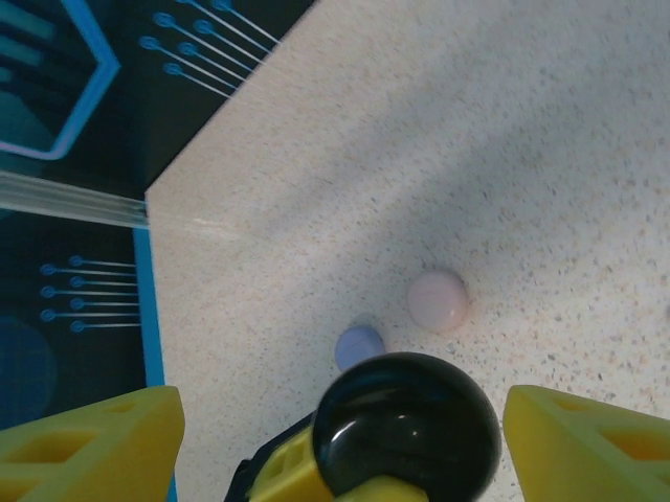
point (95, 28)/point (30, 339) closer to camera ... Point (95, 28)
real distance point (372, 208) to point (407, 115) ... 91 millimetres
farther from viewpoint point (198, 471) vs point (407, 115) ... Point (198, 471)
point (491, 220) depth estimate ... 314 millimetres
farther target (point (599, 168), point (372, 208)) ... Point (372, 208)
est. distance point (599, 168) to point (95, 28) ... 517 millimetres
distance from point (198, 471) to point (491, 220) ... 477 millimetres
